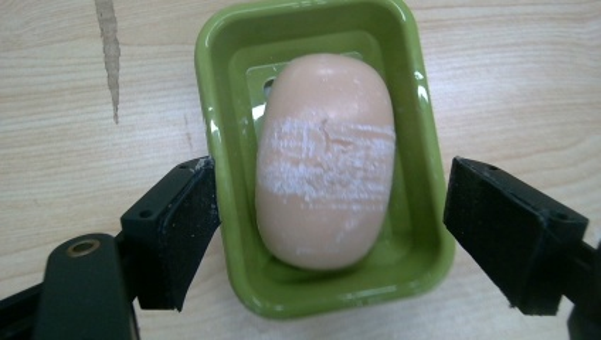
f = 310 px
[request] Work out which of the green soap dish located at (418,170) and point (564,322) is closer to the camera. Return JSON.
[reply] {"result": "green soap dish located at (418,170)"}
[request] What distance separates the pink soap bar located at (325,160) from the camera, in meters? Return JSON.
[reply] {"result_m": 0.122}
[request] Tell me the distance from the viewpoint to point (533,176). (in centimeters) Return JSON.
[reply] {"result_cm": 16.3}
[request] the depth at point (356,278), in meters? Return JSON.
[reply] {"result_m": 0.130}
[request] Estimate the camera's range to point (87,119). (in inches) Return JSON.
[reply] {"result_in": 6.2}
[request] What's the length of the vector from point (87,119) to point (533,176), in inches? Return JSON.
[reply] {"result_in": 9.3}
